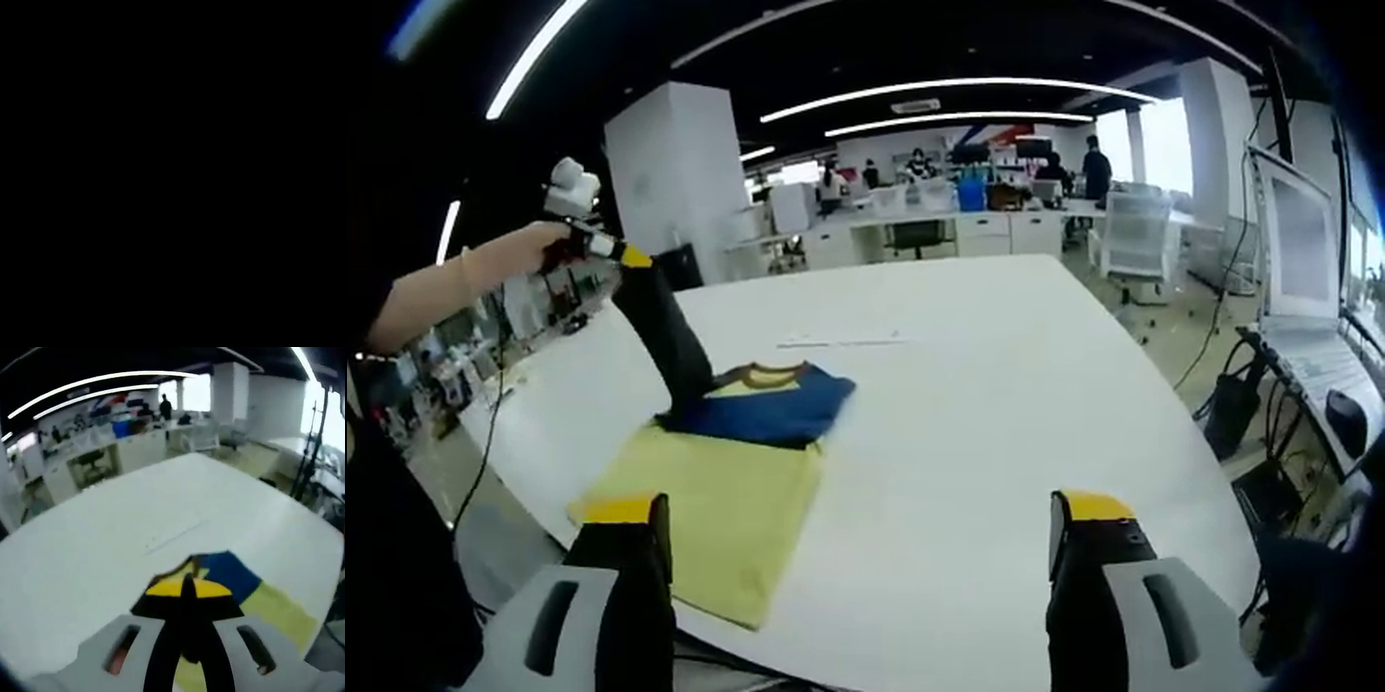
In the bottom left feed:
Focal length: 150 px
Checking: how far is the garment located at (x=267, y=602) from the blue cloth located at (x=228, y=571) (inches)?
5.8 in

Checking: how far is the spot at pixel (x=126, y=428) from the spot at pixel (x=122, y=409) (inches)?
182.5 in

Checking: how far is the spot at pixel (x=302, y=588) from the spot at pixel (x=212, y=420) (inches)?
90.6 in

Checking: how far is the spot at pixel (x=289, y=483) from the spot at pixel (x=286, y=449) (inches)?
40.4 in

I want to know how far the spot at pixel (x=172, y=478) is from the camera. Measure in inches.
32.1 in

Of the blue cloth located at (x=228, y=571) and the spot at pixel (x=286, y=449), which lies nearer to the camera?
The blue cloth located at (x=228, y=571)

